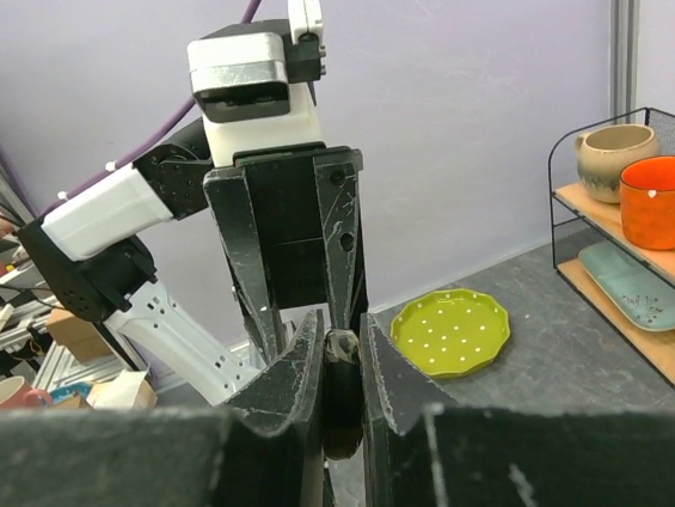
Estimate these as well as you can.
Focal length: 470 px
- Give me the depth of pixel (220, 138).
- 24.1 cm
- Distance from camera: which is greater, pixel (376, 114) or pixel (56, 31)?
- pixel (376, 114)
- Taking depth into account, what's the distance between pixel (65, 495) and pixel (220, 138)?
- 22.7 cm
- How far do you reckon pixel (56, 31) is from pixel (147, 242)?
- 32.9 cm
